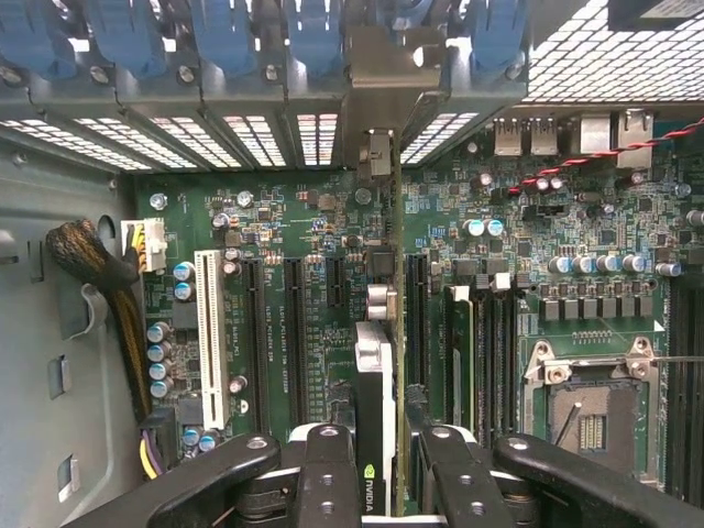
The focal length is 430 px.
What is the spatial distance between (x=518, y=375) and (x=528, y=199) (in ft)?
0.302

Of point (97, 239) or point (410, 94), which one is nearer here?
point (410, 94)

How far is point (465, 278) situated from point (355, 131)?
0.112 m

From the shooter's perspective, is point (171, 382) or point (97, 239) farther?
point (171, 382)

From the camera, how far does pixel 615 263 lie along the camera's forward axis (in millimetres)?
222

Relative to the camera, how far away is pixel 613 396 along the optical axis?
23.1 centimetres

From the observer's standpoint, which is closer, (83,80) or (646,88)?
(83,80)

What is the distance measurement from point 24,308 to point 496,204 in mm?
204

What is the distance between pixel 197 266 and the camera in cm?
20.3

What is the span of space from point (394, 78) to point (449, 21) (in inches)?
0.74

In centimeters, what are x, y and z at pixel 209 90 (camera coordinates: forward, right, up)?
(10.5, -3.5, 4.4)

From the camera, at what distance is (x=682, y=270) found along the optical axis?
9.00 inches

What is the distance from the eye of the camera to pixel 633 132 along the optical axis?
195 millimetres

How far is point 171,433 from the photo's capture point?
0.682 ft

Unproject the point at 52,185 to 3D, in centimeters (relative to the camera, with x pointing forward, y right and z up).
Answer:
(15.5, -10.8, 3.0)

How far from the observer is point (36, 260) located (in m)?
0.146

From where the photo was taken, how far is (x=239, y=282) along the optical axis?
215 mm

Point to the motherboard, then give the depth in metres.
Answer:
[275,209], 0.215 metres
